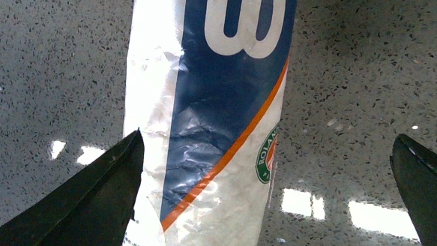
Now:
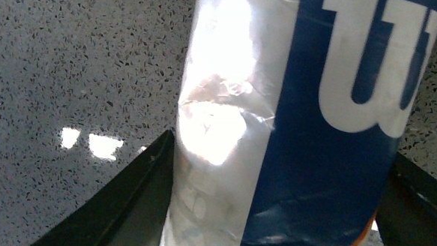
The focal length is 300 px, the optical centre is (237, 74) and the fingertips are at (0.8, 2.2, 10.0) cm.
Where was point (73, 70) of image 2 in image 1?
[64, 57]
